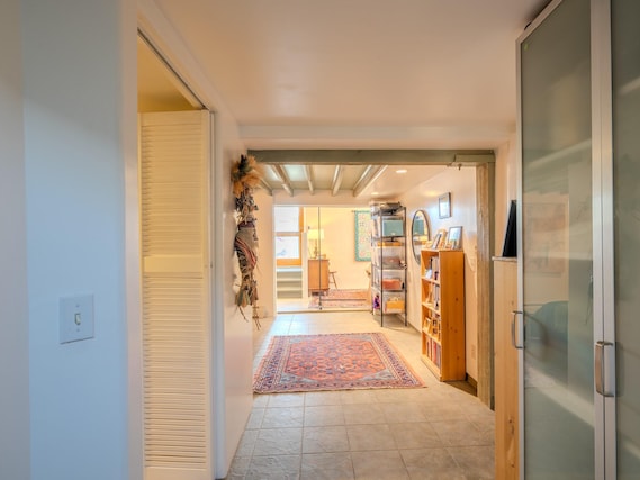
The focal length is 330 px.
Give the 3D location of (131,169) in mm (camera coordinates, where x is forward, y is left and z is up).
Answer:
(982, 543, 205)

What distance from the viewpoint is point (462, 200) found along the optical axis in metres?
3.32

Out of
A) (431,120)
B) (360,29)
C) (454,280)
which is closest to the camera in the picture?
(360,29)

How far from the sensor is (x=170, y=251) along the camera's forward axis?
1935 mm

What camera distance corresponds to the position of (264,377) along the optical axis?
11.2 feet

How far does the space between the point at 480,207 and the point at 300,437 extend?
2342mm

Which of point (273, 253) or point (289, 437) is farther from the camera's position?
point (273, 253)

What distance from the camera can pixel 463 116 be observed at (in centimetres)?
228

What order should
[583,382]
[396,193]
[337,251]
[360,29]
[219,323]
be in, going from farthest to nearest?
[337,251]
[396,193]
[219,323]
[360,29]
[583,382]

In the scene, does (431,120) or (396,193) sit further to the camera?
(396,193)

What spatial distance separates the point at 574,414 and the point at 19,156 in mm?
1834

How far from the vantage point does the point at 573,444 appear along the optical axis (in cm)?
108

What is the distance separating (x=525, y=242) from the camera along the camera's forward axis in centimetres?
134

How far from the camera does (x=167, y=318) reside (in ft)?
6.37

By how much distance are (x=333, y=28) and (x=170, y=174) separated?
47.2 inches

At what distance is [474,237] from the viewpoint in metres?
3.03

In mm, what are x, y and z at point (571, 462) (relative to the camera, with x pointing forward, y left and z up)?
(1083, -857, -757)

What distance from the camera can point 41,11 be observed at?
922 millimetres

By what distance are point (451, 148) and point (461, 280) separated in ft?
4.37

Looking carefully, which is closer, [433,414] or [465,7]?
[465,7]

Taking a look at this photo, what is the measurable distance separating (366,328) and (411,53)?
4.37 meters

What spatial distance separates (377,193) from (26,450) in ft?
17.3

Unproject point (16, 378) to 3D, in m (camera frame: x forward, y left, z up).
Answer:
(0.87, 0.76, -0.35)
